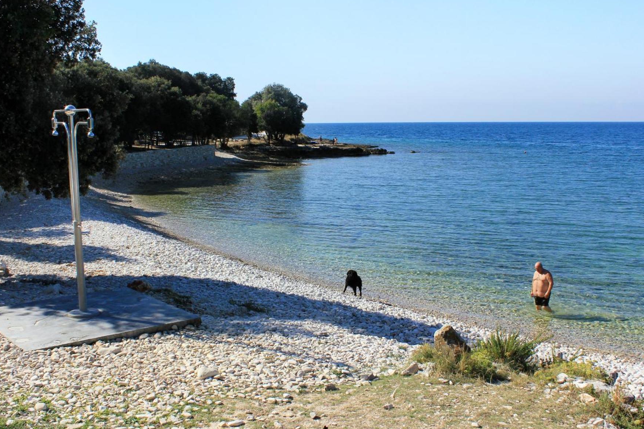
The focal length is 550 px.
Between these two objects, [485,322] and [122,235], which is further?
[122,235]

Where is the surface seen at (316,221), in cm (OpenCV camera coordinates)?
(-34, 40, 3272)

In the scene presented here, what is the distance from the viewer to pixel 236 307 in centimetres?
1295

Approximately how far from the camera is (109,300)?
11.8 meters

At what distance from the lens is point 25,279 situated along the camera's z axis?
1395cm

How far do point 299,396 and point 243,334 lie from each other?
10.00ft

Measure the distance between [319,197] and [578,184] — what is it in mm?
26041

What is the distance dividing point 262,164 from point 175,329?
208ft

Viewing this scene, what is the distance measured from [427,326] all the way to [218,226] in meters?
18.8

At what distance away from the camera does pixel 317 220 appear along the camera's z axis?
32877 millimetres

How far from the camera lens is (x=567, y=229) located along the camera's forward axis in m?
29.9

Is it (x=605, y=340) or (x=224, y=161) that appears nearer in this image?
(x=605, y=340)

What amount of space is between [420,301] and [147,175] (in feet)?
135

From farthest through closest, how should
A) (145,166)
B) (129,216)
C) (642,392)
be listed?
(145,166) > (129,216) > (642,392)

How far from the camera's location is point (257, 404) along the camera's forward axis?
741cm

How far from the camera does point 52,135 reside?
1255 cm

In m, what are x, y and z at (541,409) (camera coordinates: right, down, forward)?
(2.96, 2.63, 7.43)

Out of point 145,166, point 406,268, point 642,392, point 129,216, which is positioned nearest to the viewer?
point 642,392

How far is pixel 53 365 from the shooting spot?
27.8ft

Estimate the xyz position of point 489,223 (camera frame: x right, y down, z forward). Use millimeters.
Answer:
(9677, 498, 31826)

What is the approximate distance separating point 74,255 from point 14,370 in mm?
10701

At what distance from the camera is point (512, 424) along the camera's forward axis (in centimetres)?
690

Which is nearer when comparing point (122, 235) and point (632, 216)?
point (122, 235)
